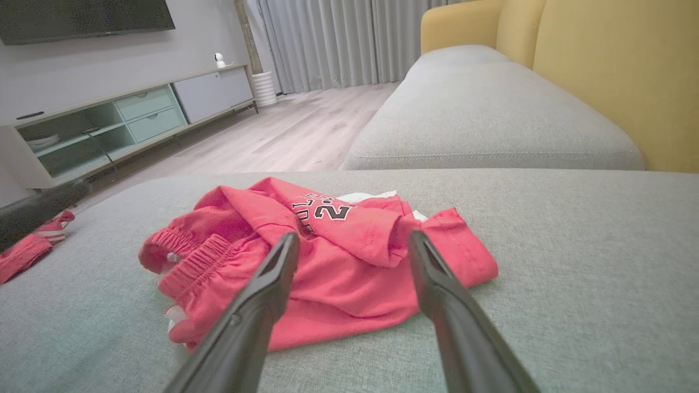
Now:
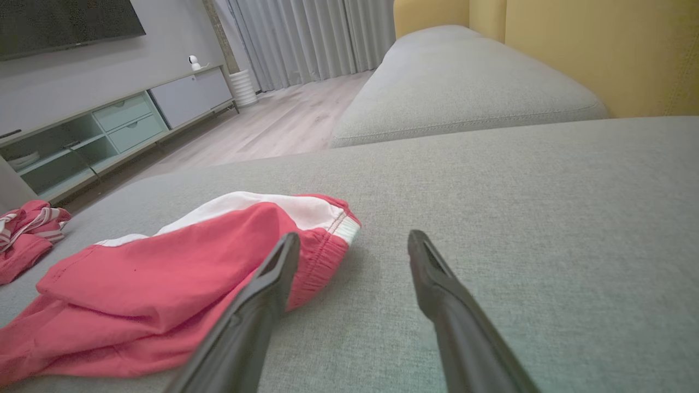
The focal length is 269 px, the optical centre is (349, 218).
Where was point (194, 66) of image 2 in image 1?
[219, 64]
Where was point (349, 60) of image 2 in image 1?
[372, 70]
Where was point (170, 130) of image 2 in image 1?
[189, 124]
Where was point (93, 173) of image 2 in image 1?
[108, 161]
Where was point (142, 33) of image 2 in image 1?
[171, 27]
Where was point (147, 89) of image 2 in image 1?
[171, 83]
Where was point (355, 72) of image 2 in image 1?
[376, 82]
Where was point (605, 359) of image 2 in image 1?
out of view
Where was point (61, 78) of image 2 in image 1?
[88, 64]
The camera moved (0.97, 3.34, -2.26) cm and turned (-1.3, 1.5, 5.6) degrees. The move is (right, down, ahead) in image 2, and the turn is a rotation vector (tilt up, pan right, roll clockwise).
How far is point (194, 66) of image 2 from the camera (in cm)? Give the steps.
In image 1: (219, 64)
Lens distortion: small
Corrected for the turn = (219, 64) rotated by (1.3, -1.5, -5.6) degrees = (193, 68)
Shift in y = 68 − 66 = 2 px, too small to triangulate
Depth by eye ≈ 257.2 cm
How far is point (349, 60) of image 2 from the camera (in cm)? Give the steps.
In image 1: (372, 70)
Lens distortion: small
Corrected for the turn = (372, 70) rotated by (1.3, -1.5, -5.6) degrees = (350, 61)
Shift in x = 350 − 349 = 1 px, too small to triangulate
Depth by eye ≈ 334.8 cm
